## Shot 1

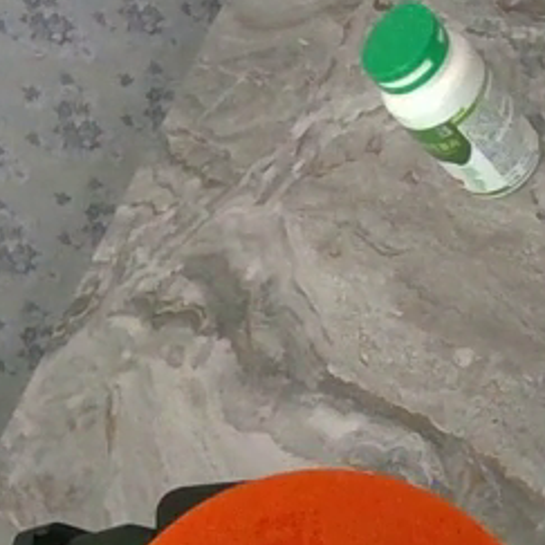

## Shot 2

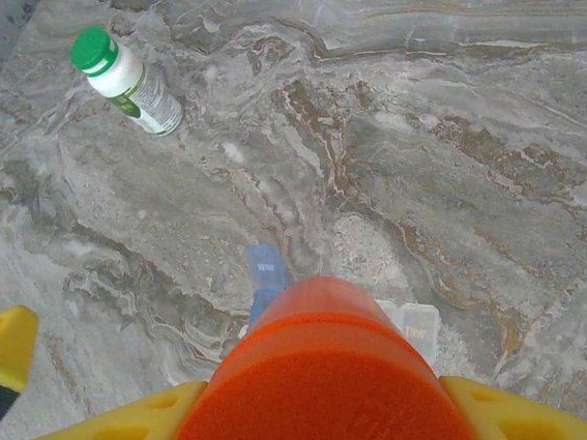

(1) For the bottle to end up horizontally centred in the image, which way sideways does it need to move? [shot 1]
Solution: left
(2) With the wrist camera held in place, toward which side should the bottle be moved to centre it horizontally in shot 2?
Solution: right
